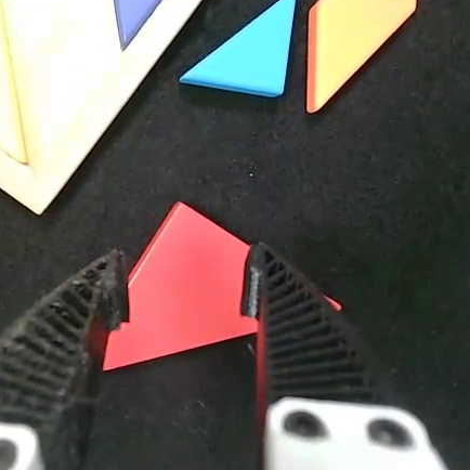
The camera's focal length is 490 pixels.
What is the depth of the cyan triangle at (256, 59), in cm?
15.7
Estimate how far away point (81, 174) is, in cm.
16.4
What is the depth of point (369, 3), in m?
0.163
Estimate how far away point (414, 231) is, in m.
0.180
